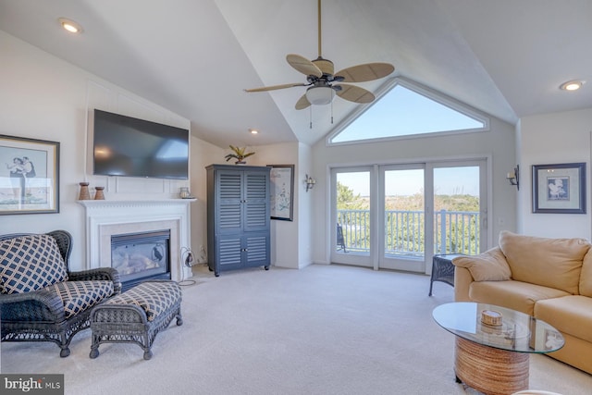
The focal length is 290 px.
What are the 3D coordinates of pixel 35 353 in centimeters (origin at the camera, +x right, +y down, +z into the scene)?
(-226, 135, 253)

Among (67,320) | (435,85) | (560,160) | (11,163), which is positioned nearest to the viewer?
(67,320)

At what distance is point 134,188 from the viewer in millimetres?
4211

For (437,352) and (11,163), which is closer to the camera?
(437,352)

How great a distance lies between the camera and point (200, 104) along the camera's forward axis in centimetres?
445

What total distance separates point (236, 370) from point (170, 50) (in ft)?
10.9

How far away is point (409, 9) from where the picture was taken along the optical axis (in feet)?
8.97

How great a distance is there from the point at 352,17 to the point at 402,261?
3970mm

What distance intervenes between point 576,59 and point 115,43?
4450mm

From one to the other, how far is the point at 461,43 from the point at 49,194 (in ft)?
14.9

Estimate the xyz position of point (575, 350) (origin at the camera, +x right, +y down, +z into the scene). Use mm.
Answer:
(2160, 1178, 2254)

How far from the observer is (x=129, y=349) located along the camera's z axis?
8.51ft

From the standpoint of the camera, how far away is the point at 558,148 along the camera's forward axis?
363 cm

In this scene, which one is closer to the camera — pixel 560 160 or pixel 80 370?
pixel 80 370

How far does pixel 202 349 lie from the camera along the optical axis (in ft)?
8.53

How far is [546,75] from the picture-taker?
283cm

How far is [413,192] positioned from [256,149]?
10.3 feet

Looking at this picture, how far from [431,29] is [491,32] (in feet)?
1.90

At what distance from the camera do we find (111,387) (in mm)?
2076

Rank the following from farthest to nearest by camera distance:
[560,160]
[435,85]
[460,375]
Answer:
[435,85] > [560,160] > [460,375]

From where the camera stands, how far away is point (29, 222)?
3115 mm

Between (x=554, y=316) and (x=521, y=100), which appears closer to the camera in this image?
(x=554, y=316)

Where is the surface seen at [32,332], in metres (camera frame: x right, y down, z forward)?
(-2.23, 1.15, 2.48)
